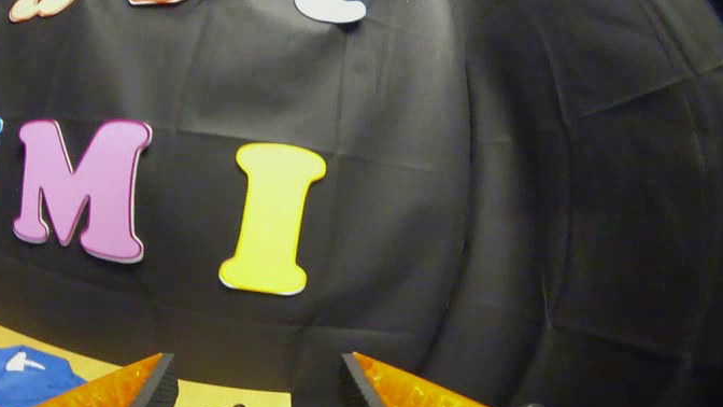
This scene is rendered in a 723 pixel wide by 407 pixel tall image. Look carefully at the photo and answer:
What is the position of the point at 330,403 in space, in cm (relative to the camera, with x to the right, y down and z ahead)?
(-3.0, 50.0, 65.8)

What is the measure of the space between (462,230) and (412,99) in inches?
12.74

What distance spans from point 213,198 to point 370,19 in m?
0.576

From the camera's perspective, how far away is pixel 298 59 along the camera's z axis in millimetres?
636

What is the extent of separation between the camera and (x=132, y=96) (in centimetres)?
53.2

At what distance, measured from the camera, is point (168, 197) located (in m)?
0.556

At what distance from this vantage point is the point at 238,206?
595 mm

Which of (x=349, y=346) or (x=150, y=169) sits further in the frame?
(x=349, y=346)

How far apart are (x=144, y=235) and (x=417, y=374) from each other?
2.217 feet

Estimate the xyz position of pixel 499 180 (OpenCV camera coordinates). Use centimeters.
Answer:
(29.3, -5.2, 68.3)

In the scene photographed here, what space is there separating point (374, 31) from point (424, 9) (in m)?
0.191

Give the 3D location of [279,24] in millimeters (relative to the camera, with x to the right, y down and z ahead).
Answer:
(-142, -428, 626)

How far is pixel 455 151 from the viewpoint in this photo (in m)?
0.730

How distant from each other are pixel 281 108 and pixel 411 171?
0.956ft

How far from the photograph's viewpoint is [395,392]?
4.14 inches

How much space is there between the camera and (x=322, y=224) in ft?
2.108

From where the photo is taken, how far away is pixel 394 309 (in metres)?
0.680

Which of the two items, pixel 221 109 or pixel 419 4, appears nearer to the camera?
pixel 221 109

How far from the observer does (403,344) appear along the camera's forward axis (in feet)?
2.254

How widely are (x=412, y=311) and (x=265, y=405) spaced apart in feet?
1.229

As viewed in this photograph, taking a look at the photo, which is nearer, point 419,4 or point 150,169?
point 150,169
